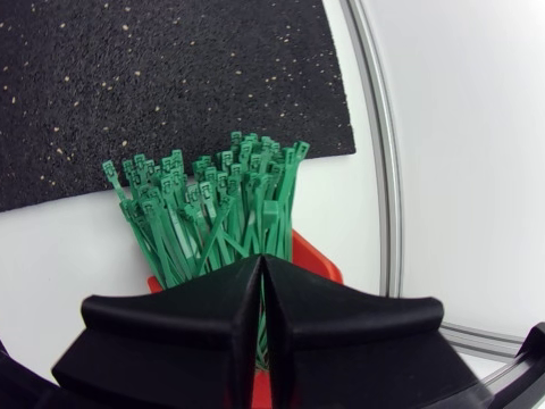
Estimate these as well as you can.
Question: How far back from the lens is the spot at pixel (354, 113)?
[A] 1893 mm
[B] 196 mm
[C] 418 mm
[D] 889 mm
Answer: C

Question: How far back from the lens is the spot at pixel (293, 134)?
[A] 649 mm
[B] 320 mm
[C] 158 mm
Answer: B

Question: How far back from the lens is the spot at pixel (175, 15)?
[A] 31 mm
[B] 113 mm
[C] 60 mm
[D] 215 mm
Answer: D

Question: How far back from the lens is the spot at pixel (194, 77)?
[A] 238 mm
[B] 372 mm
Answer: A

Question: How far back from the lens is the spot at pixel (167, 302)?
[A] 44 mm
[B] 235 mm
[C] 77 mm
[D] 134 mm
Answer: A

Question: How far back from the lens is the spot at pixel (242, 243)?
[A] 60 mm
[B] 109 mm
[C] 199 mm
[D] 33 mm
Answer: C

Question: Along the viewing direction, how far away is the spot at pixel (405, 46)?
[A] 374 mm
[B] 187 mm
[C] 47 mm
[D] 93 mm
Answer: A

